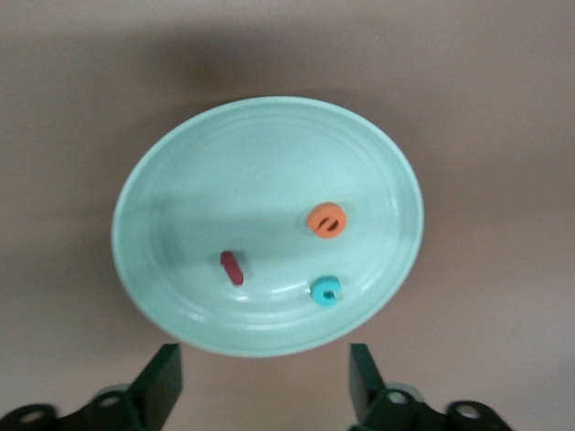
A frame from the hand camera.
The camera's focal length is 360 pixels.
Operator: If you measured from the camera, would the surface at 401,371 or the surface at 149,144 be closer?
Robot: The surface at 149,144.
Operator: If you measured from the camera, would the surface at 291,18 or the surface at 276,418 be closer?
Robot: The surface at 291,18.
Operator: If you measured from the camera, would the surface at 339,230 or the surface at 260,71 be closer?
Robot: The surface at 260,71.
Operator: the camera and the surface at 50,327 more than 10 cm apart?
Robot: Yes.
